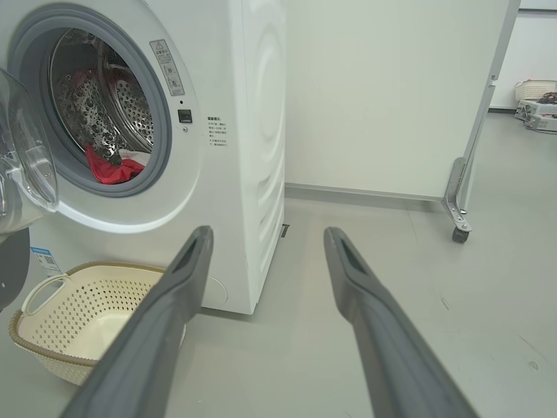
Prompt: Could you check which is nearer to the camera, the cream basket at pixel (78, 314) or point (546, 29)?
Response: the cream basket at pixel (78, 314)

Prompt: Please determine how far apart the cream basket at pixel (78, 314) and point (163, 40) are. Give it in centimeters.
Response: 57.4 centimetres

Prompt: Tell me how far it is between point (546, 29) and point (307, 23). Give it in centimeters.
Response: 257.9 centimetres

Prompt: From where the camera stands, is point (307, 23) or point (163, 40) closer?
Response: point (163, 40)

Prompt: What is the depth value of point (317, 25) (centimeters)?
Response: 86.2 centimetres

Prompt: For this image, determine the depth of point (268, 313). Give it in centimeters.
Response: 67.7 centimetres

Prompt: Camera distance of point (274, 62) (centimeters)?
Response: 64.0 centimetres

